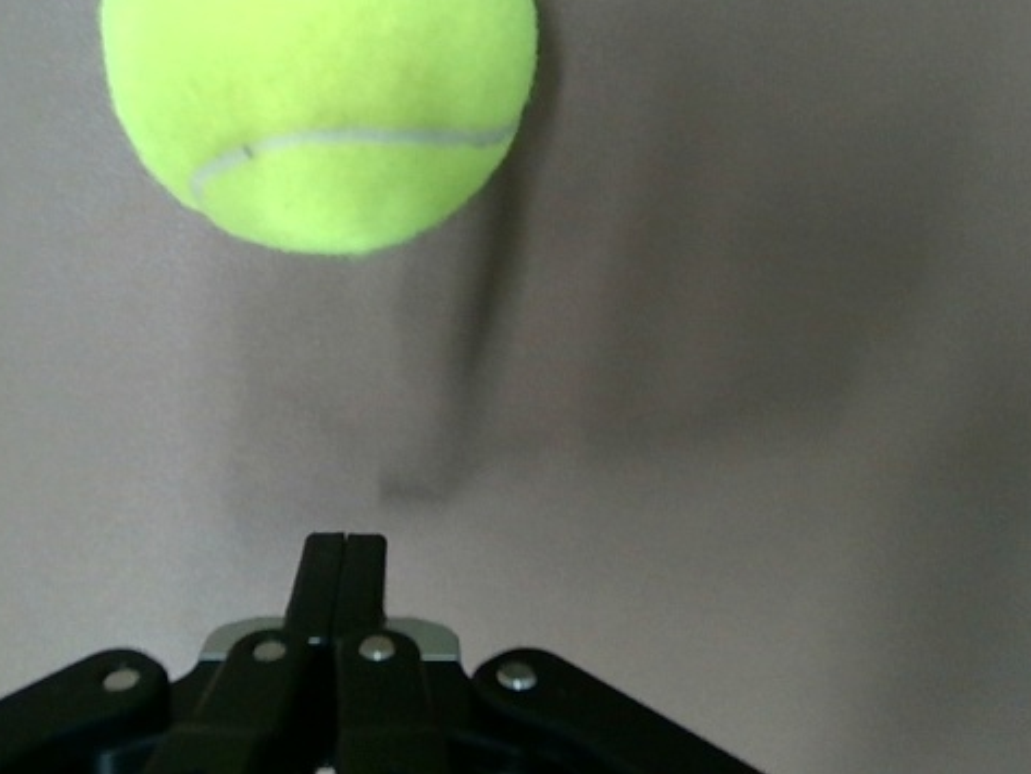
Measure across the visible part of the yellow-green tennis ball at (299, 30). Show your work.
Real size ≈ 6.9 cm
Opposite edges: (101, 30), (538, 30)
Size in pixels = 538 − 101 = 437 px
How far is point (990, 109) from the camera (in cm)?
14.9
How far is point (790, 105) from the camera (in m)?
0.150
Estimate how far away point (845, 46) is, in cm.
14.7
